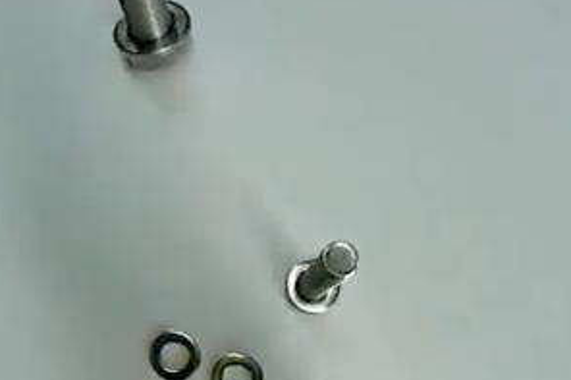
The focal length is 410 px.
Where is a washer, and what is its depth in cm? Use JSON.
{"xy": [168, 336], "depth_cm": 15.1}
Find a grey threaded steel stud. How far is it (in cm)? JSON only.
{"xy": [155, 26], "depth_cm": 16.1}
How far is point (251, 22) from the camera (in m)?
0.189
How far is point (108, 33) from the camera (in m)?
0.192
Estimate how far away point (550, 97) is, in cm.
17.3
